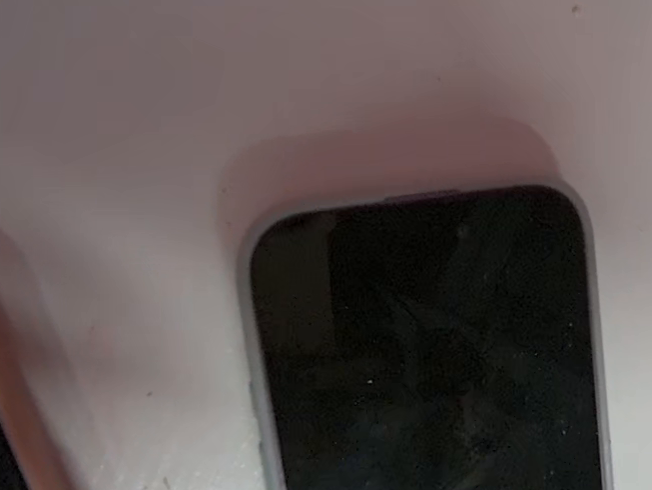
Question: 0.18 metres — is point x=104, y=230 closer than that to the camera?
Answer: yes

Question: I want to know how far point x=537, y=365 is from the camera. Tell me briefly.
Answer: Roughly 0.140 metres from the viewpoint.

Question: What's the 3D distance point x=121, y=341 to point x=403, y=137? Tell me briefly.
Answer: About 0.067 metres apart.

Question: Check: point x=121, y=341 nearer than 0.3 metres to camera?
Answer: yes

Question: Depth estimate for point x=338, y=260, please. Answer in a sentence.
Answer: It's about 0.137 metres away.

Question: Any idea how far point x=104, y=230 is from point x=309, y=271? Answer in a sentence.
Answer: That's roughly 0.038 metres.

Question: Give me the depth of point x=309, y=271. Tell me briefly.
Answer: Close to 0.137 metres.

